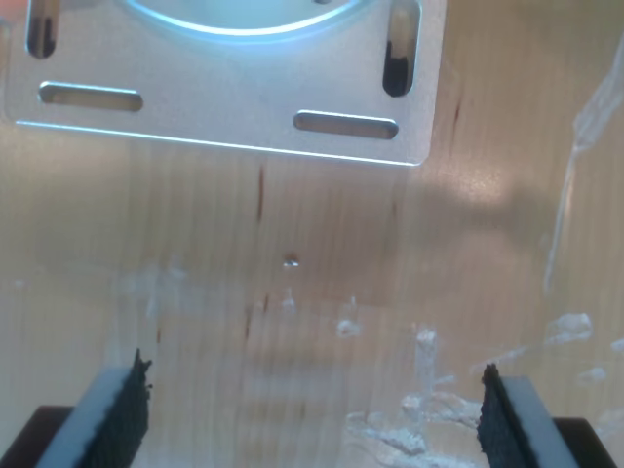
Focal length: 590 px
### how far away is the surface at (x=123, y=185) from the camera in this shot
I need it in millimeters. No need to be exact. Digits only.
187

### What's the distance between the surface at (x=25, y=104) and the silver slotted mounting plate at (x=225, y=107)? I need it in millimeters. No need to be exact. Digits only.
61

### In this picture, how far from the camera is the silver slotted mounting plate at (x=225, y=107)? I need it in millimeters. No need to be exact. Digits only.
179

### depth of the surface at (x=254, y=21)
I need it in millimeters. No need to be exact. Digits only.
173

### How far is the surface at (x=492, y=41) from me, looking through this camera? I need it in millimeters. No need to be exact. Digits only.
182

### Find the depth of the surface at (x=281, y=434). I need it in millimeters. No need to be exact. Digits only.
190

